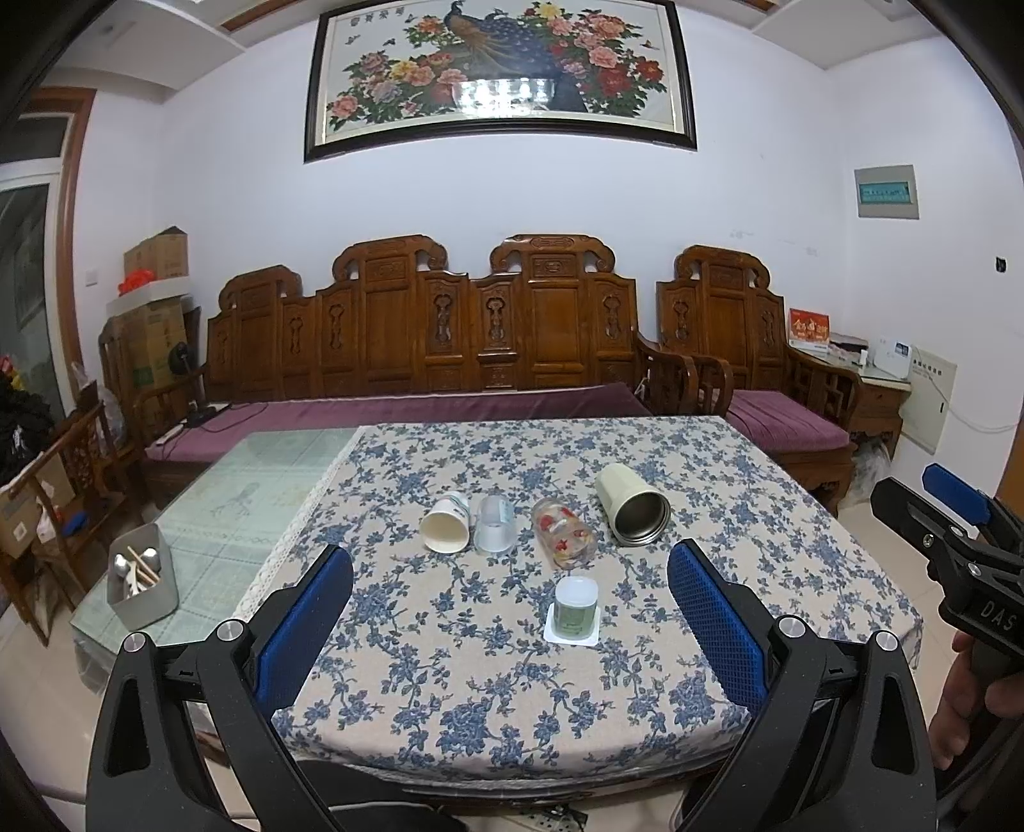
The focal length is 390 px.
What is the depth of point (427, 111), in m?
1.27
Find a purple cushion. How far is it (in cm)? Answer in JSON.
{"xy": [780, 425], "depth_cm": 112.5}
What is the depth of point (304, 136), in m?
1.28
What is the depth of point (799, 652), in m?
0.06
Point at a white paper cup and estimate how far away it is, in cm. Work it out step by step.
Position in the image: (446, 524)
Edges: (445, 493), (445, 553)
Size in pixels = 553 - 493 = 60 px
True size ~ 8.9 cm
Depth = focal length * true size / size in pixels = 390 * 8.9 / 60 = 57.9 cm
